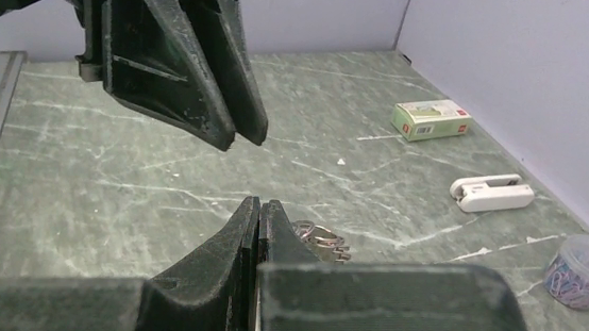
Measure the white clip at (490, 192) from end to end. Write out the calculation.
Actual size ≈ 10.3 cm
Endpoints: (452, 196), (532, 189)
Size in the image = sqrt((532 - 452)^2 + (196 - 189)^2) = 80 px
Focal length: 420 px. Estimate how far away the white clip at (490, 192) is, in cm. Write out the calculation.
Depth = focal length * actual size / size in the image = 420 * 10.3 / 80 = 54.1 cm
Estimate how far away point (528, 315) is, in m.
0.424
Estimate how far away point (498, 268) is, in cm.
46.7
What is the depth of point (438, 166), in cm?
59.9
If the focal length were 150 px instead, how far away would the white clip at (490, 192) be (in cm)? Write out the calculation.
Depth = focal length * actual size / size in the image = 150 * 10.3 / 80 = 19.3 cm
